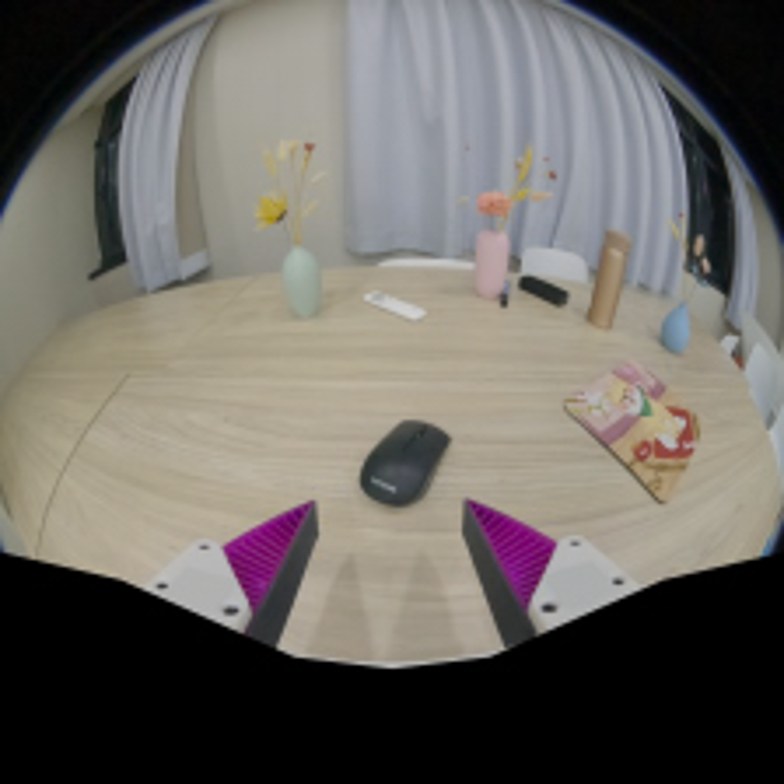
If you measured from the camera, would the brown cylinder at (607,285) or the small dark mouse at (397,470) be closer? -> The small dark mouse, it seems.
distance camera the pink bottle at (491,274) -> The camera is 0.574 metres from the pink bottle at (491,274).
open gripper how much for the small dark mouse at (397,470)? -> About 0.056 metres across.
